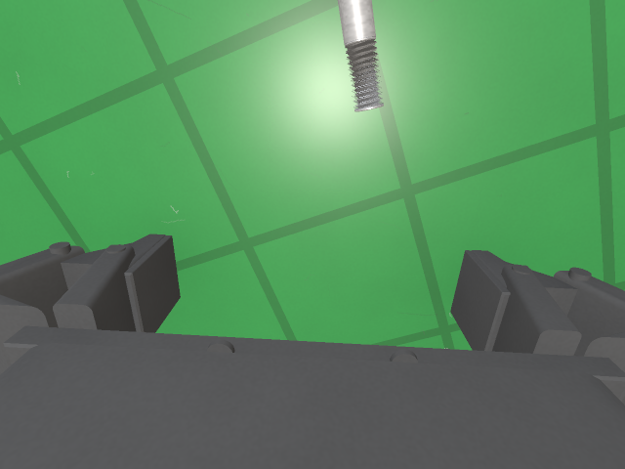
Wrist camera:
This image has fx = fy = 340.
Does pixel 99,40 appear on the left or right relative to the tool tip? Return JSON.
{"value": "left"}

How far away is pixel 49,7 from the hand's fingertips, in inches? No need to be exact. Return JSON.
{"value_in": 4}

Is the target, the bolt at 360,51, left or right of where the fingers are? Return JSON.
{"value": "right"}

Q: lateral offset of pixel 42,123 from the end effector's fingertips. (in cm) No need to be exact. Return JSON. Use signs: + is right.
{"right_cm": -8}

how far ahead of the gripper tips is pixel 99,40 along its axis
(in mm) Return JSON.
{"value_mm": 5}

